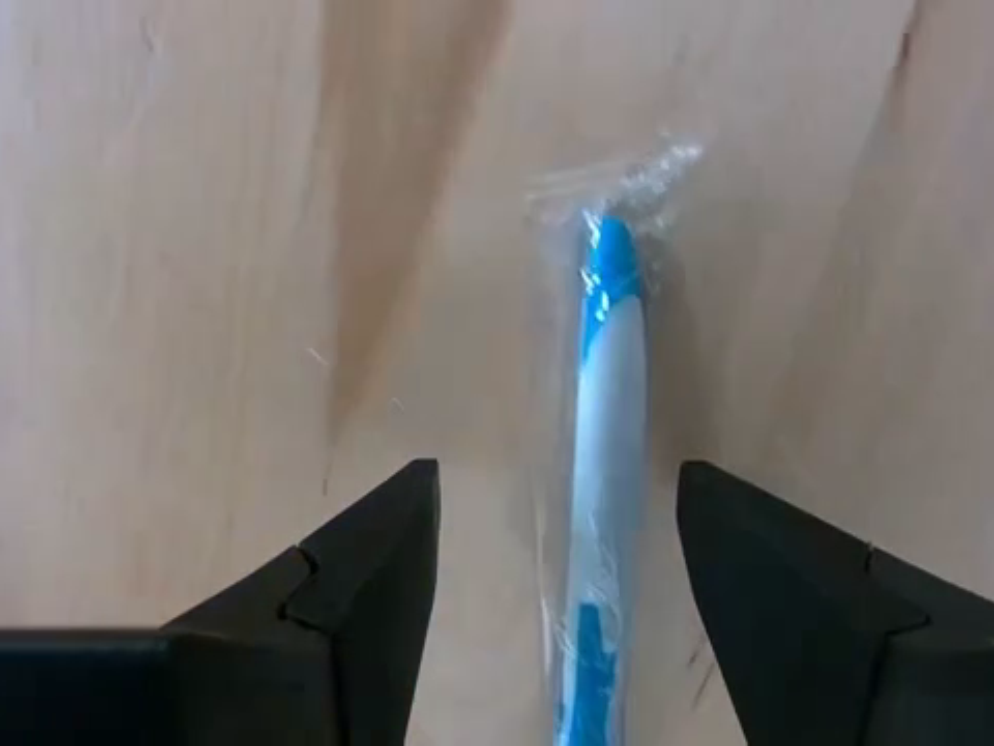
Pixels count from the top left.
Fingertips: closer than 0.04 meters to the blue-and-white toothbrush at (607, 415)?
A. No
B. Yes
B. Yes
